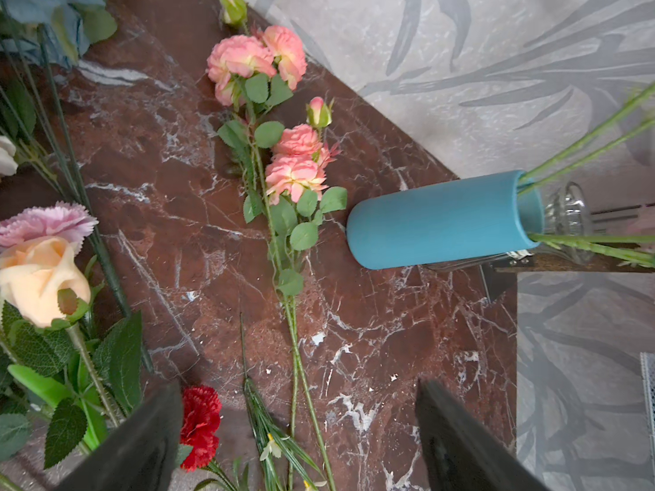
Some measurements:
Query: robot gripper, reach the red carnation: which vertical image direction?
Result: Down.
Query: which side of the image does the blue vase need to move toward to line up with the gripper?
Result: Left.
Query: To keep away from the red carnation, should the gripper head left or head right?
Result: Right.
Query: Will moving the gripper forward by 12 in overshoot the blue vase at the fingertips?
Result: Yes.
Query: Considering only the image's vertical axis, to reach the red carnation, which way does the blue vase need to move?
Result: Down.
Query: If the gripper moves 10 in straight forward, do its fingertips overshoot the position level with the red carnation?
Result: Yes.
